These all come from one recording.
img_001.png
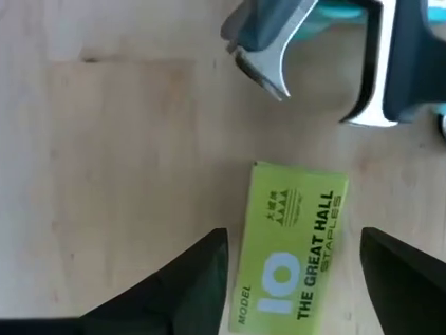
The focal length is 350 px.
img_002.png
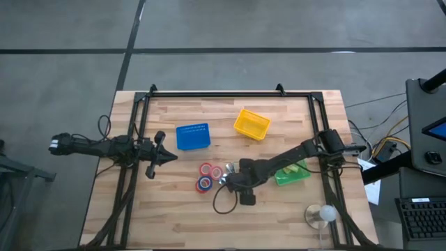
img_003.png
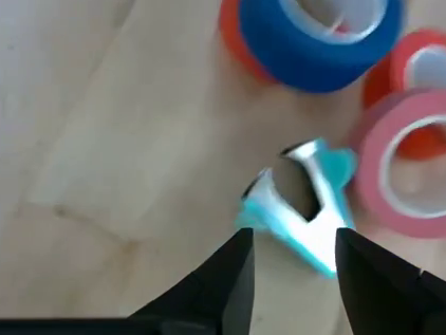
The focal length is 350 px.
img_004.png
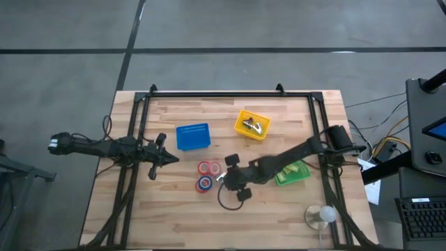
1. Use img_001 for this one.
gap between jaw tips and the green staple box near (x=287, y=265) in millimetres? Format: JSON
{"result_mm": 10}
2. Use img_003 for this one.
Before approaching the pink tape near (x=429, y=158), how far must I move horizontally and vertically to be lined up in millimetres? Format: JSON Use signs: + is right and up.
{"right_mm": 73, "up_mm": 7}
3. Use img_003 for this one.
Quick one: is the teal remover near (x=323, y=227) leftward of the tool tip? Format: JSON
{"result": false}
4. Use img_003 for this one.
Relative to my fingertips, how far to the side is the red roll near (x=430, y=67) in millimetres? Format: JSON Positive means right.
{"right_mm": 68}
